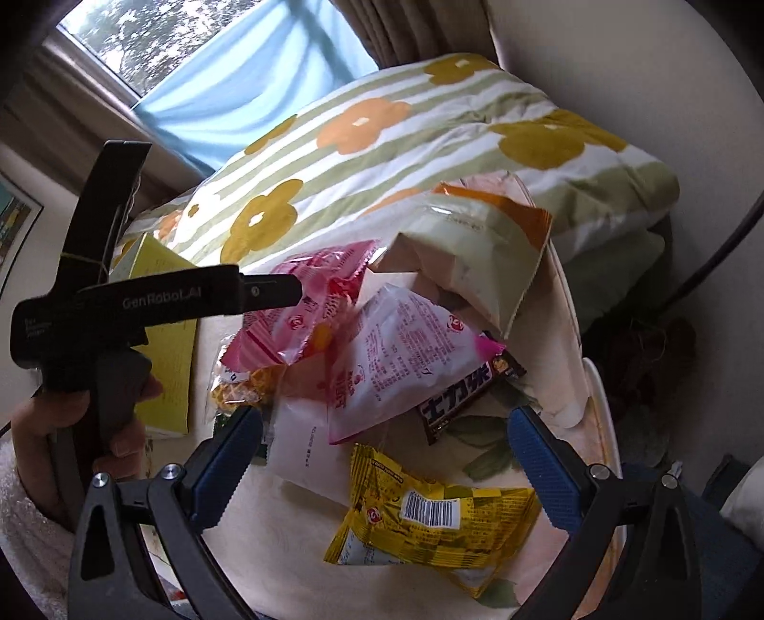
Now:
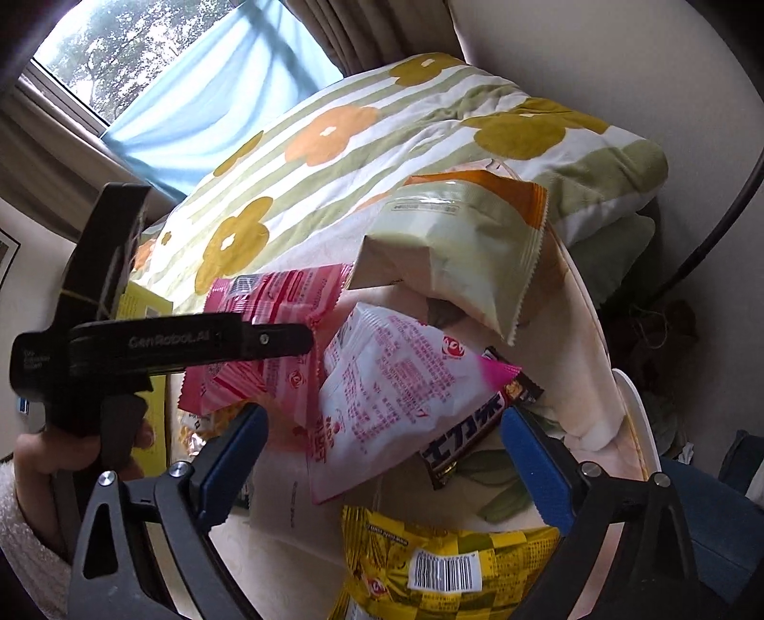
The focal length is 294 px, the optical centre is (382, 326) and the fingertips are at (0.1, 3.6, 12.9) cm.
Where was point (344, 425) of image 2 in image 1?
[364, 376]
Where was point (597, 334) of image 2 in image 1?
[573, 328]
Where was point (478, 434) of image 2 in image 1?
[468, 398]
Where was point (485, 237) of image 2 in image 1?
[498, 254]
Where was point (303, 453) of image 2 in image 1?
[324, 402]
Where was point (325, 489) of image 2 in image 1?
[342, 430]
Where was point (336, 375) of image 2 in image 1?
[360, 338]
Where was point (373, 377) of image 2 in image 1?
[392, 340]
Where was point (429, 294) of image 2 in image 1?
[445, 287]
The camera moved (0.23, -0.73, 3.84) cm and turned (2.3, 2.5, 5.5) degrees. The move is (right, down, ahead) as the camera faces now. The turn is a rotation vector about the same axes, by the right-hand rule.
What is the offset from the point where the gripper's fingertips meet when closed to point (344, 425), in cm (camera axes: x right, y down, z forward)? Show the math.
In image 1: (364, 376)
Lens distortion: too large to triangulate
Depth by eye ~ 12.7 cm
Right of the camera ~ -1.7 cm
Down from the camera ~ 4.5 cm
Offset = (right, down, depth) - fingertips = (-1.7, 4.5, 12.7) - (0.1, 3.6, 12.9) = (-1.8, 0.9, -0.2) cm
Between the fingers? yes
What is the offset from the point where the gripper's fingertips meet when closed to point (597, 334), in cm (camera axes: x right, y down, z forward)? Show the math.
In image 1: (573, 328)
Lens distortion: too large to triangulate
Depth by eye ~ 11.5 cm
Right of the camera ~ 10.5 cm
Down from the camera ~ 0.4 cm
Offset = (right, down, depth) - fingertips = (10.5, 0.4, 11.5) - (0.1, 3.6, 12.9) = (10.4, -3.2, -1.4) cm
Between the fingers? no
